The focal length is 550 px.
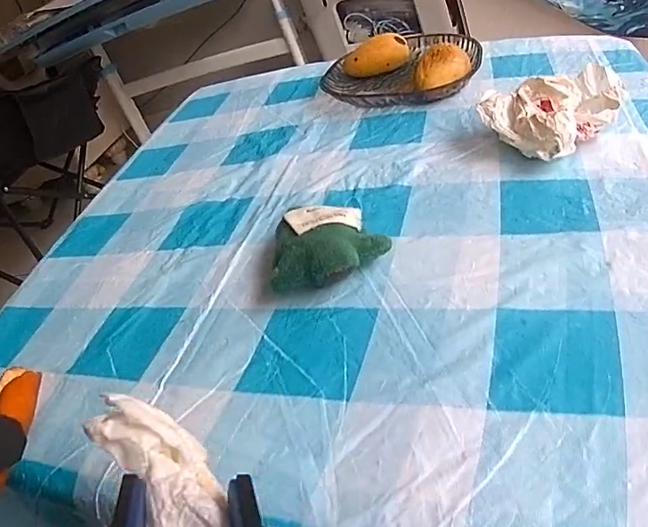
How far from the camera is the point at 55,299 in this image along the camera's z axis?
340mm

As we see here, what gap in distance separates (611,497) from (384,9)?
1328 millimetres

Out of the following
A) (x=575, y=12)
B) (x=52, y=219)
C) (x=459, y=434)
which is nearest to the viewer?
(x=459, y=434)

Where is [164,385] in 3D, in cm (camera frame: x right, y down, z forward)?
(-7.5, 5.8, 24.7)

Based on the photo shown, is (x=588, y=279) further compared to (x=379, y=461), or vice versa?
(x=588, y=279)

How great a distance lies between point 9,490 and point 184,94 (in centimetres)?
168.4

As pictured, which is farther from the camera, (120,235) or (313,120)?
(313,120)

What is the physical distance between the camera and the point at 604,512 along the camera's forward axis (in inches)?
5.78

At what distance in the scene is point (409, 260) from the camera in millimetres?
279

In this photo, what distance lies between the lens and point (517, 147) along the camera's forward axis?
322 millimetres

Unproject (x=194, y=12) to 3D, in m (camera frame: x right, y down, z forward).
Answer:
(-0.349, -0.786, 1.539)

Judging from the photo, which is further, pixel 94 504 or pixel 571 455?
pixel 94 504

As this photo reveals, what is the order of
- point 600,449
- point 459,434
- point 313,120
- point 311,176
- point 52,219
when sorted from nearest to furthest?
point 600,449 → point 459,434 → point 311,176 → point 313,120 → point 52,219

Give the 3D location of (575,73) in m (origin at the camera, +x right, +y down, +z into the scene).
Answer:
(0.220, -0.166, 0.414)

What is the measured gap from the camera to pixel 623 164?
29.8 centimetres

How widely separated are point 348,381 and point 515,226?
0.128 metres

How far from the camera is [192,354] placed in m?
0.261

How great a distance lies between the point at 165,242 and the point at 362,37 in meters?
1.153

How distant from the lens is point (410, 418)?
199mm

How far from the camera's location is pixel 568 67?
42.6cm

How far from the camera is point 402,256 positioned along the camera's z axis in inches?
11.11

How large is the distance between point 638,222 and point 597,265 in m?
0.046

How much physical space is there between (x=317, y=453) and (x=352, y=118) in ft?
1.024
